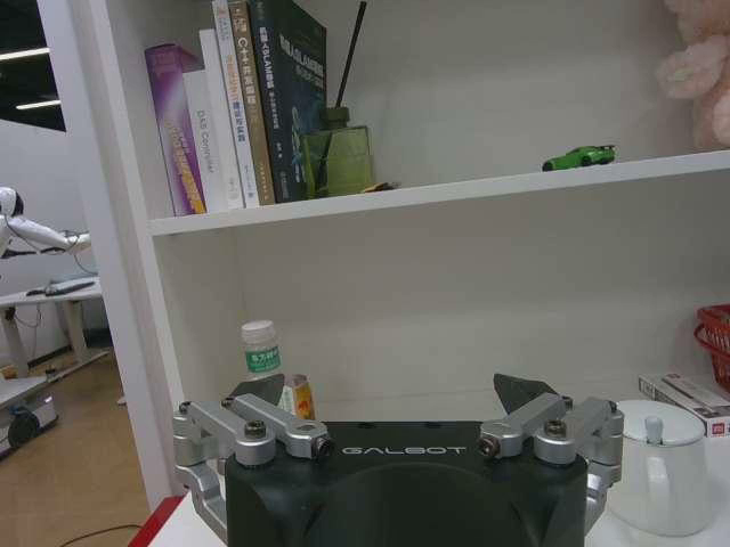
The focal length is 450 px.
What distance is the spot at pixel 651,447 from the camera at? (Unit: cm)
40.3cm
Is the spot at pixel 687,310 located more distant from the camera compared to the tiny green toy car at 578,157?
Yes
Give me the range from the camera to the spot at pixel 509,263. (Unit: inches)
28.3in
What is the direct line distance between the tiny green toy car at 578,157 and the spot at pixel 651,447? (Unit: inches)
12.2in
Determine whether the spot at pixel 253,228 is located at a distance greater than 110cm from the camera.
No
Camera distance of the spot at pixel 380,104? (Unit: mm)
694mm
